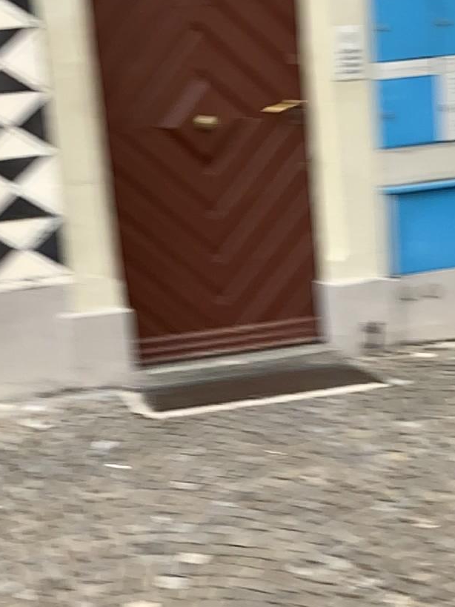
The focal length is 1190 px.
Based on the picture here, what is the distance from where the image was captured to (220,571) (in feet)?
11.4

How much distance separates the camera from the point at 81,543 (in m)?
3.77

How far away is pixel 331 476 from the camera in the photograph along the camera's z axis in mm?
4136

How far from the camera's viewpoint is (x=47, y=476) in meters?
4.44

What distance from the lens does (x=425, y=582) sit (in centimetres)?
328

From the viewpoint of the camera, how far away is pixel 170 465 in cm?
441
